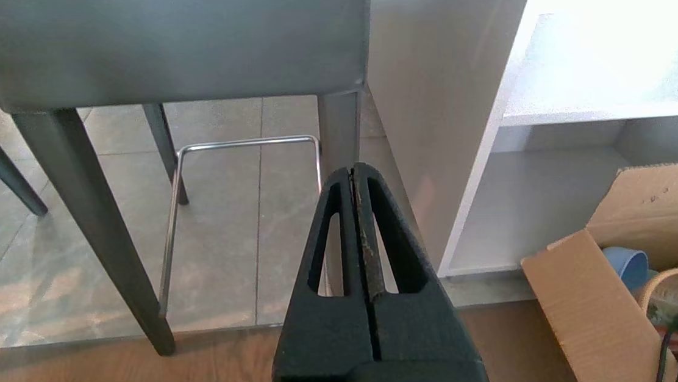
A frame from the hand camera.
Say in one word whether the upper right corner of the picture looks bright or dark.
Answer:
Bright
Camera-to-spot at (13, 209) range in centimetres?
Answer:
98.0 centimetres.
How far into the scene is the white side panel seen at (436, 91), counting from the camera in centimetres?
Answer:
67.2 centimetres.
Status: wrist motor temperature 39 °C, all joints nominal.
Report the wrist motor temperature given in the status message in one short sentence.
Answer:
The wrist motor temperature is 39 °C.
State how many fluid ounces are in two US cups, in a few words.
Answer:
16 US fluid ounces
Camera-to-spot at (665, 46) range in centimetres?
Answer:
64.4 centimetres.
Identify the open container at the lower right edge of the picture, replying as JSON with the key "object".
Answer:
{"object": "cardboard box"}
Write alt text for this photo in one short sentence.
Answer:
A black gripper points toward a metal seat's legs on a tiled floor, beside a white shelving unit and an open box.
